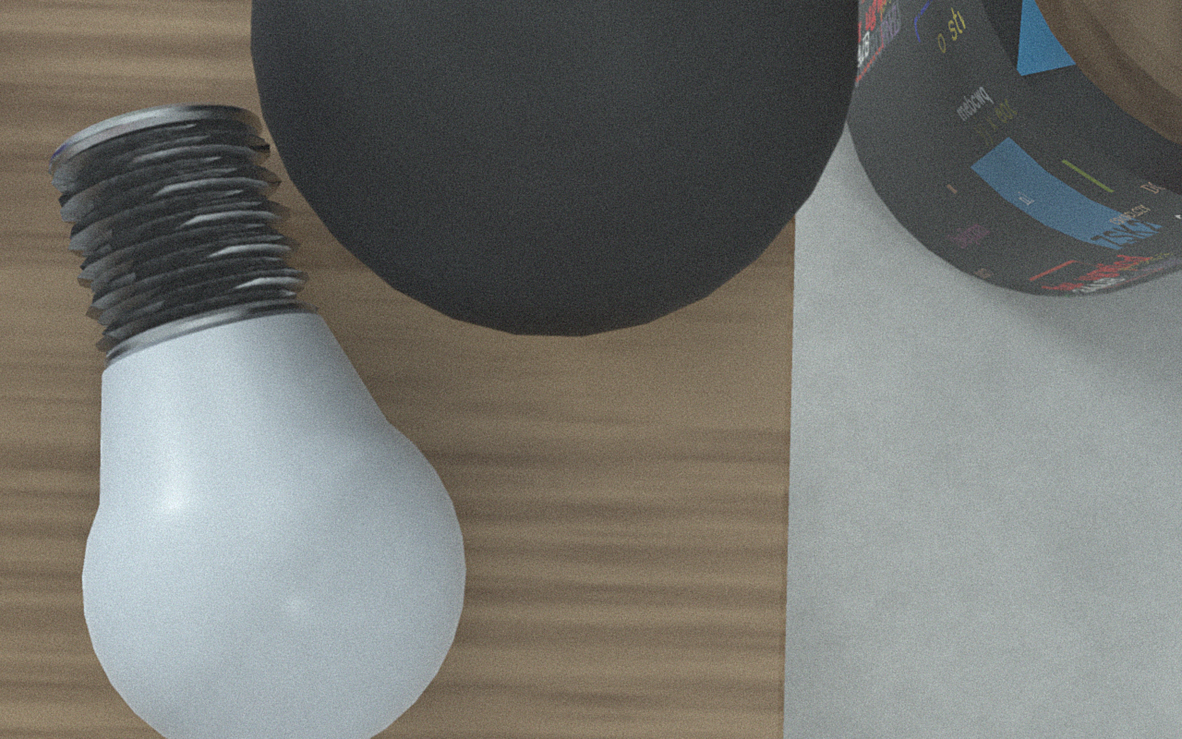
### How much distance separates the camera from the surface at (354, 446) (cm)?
Close to 14.7cm.

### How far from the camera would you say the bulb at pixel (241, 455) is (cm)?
That's 14.2cm.

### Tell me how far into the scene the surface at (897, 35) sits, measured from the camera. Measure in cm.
That's 22.0cm.

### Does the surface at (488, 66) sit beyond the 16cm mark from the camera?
nope

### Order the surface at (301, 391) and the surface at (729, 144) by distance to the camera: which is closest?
The surface at (729, 144) is nearer the lens.

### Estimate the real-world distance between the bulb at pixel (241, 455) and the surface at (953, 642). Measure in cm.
~16.4cm

